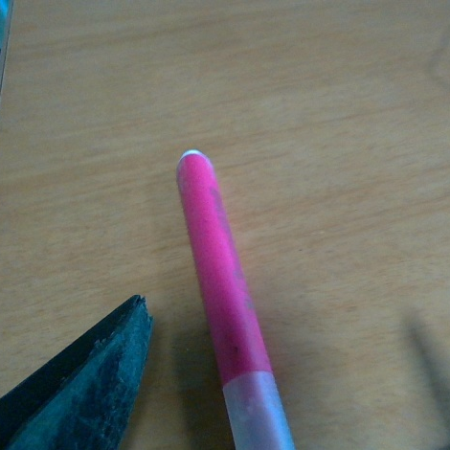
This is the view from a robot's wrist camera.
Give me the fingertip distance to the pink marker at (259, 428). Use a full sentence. The gap from the gripper tips to the pink marker at (259, 428) is around 3 cm.
